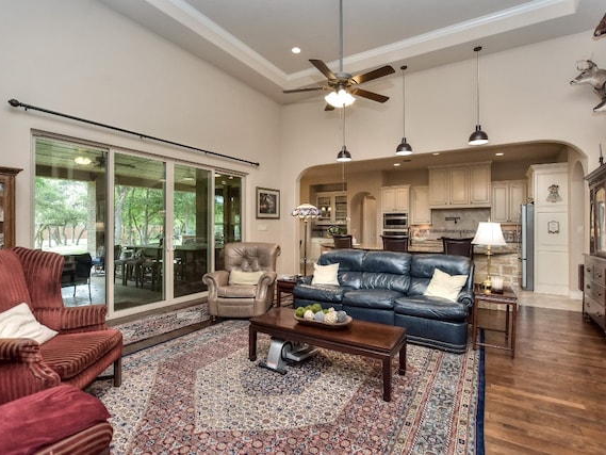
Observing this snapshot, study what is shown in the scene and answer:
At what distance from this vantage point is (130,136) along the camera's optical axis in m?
4.53

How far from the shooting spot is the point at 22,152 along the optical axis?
357 centimetres

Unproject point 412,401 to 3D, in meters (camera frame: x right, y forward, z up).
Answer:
(0.80, 2.28, -1.26)

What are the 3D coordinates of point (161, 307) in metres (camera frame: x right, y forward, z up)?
(-2.16, 4.98, -1.23)

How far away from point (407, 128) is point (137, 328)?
523 centimetres

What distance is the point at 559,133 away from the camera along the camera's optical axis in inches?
175

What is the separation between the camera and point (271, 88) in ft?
21.3

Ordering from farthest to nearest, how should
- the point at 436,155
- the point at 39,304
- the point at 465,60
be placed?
the point at 436,155
the point at 465,60
the point at 39,304

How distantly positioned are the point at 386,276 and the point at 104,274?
12.2ft

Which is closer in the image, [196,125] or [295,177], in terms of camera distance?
[196,125]

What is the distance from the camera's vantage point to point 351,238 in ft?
19.3

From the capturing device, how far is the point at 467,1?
4.16m

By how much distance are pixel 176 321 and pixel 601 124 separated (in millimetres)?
6350

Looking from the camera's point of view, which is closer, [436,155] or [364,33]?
[364,33]

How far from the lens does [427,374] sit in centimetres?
268

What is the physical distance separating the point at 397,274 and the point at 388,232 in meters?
5.01

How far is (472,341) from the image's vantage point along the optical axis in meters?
3.34

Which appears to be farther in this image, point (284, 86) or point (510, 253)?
point (284, 86)

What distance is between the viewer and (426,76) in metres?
5.51

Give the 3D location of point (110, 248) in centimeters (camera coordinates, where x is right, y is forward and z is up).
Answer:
(-256, 436, -29)

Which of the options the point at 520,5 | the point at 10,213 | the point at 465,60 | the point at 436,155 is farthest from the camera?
the point at 436,155

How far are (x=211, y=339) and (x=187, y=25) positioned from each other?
4270 millimetres

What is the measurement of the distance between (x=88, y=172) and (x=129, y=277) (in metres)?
1.54
